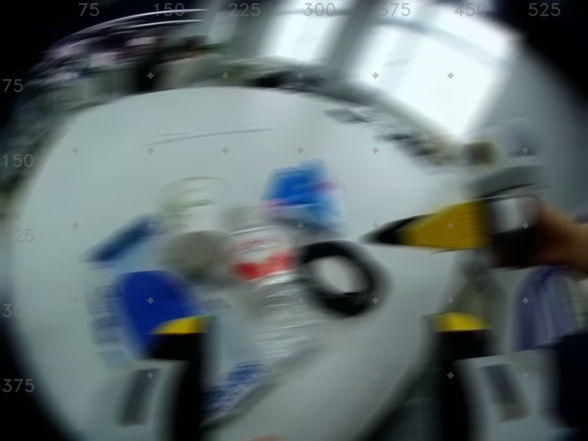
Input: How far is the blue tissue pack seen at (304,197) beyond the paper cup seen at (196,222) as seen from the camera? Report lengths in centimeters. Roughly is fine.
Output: 15
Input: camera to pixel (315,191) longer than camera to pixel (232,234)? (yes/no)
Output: yes
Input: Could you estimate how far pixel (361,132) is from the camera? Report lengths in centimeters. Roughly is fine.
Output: 83
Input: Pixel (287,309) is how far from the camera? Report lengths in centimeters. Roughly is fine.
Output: 17
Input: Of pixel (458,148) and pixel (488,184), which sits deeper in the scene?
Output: pixel (458,148)
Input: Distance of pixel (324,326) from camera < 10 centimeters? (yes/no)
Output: no
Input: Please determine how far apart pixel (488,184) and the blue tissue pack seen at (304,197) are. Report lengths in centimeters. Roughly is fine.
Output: 25
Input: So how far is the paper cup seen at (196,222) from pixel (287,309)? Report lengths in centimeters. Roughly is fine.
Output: 11
